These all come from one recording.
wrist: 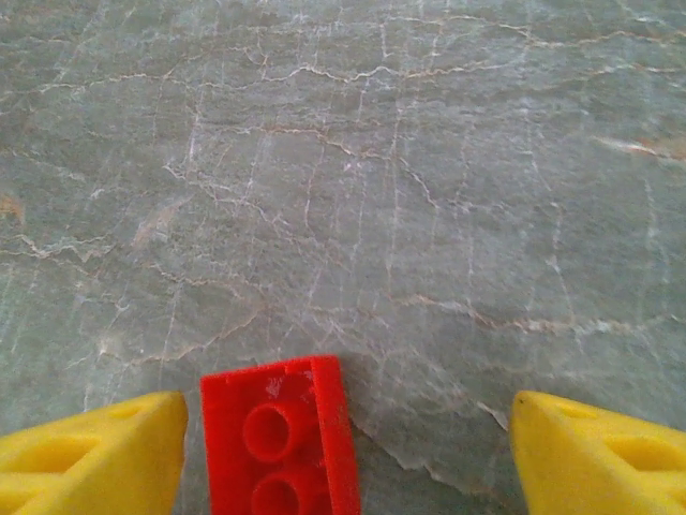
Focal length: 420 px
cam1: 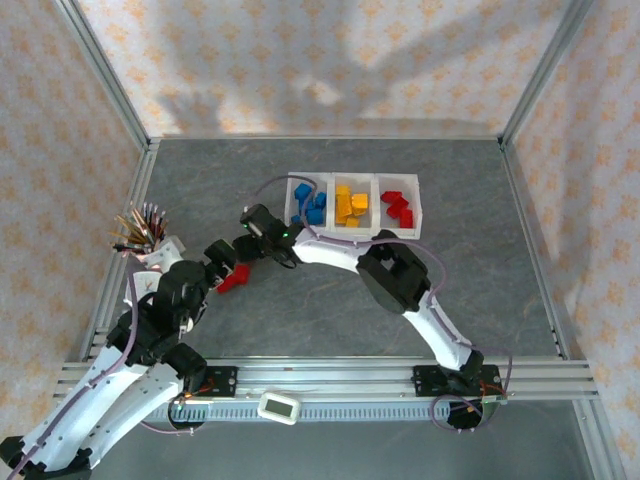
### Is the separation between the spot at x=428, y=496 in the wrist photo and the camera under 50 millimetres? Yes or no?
No.

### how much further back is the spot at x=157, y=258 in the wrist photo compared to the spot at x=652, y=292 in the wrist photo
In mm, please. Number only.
42

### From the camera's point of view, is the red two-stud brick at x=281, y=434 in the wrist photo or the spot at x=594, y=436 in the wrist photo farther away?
red two-stud brick at x=281, y=434 in the wrist photo

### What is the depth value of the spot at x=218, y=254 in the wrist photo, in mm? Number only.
139

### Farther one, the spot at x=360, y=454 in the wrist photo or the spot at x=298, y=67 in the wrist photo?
spot at x=298, y=67 in the wrist photo

